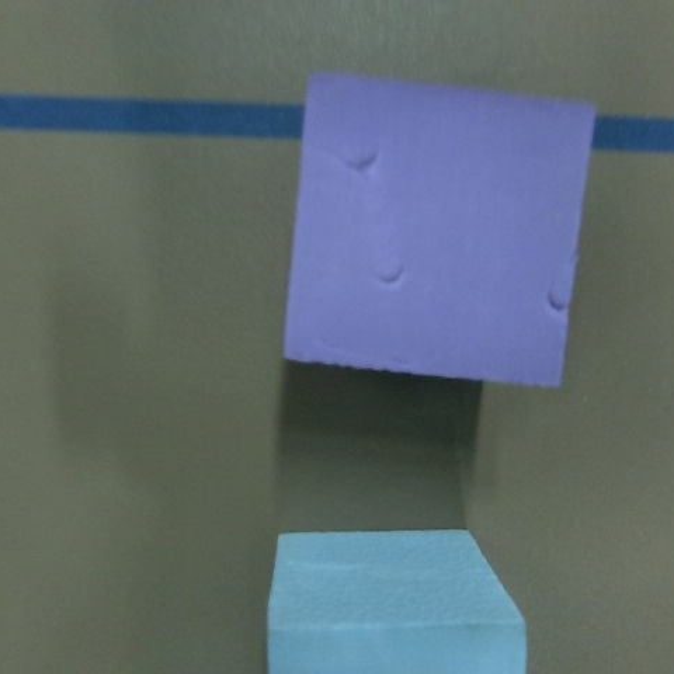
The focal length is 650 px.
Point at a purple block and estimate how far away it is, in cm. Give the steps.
Location: (441, 193)
Endpoints: (420, 373), (452, 87)
Size in the image = sqrt((452 - 420)^2 + (373 - 87)^2) = 288 px
Real size: about 6.0 cm
Depth = focal length * real size / size in the image = 650 * 6.0 / 288 = 13.5 cm
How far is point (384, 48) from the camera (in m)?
0.193
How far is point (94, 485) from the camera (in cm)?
20.2
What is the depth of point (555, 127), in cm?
13.6
